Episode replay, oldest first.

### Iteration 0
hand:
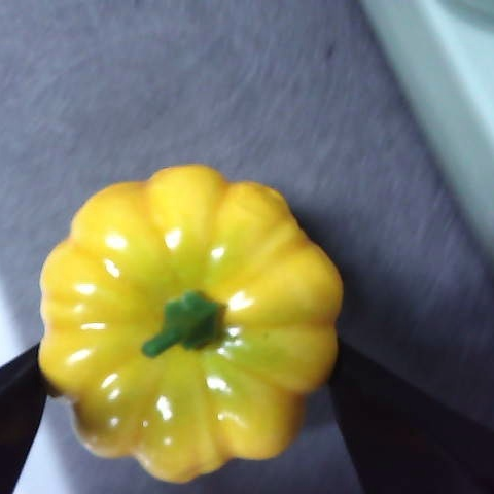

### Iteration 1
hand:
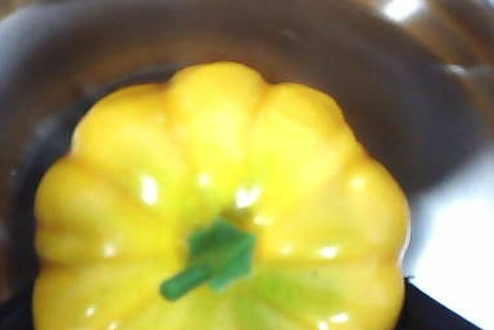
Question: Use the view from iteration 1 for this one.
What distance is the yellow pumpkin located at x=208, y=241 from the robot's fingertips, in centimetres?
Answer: 3.3

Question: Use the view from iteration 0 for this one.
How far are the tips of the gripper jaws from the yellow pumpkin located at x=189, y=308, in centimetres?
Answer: 3.4

